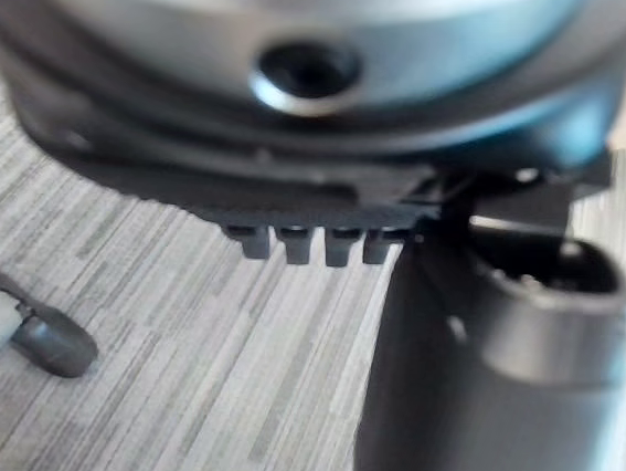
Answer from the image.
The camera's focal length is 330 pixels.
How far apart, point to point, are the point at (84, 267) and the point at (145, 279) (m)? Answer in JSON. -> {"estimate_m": 0.082}
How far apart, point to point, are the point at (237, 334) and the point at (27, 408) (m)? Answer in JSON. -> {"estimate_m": 0.300}
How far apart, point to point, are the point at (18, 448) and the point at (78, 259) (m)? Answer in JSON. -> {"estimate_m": 0.268}
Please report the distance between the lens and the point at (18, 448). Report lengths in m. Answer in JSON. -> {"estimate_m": 0.440}
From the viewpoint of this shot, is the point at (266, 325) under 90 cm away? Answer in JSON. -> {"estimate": true}
